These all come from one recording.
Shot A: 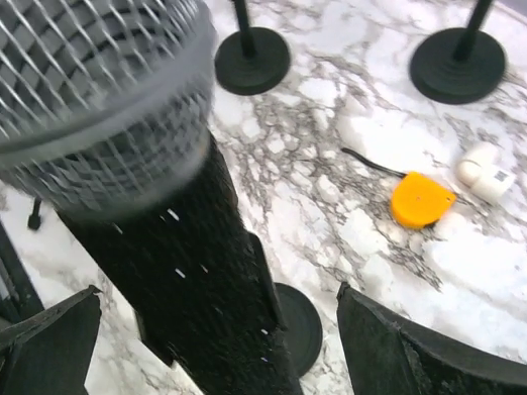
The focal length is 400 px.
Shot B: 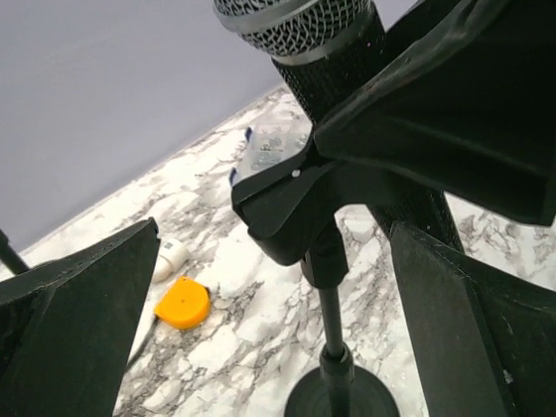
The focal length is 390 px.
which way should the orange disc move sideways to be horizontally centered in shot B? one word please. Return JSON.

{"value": "right"}

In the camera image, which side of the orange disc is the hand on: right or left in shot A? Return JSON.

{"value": "left"}

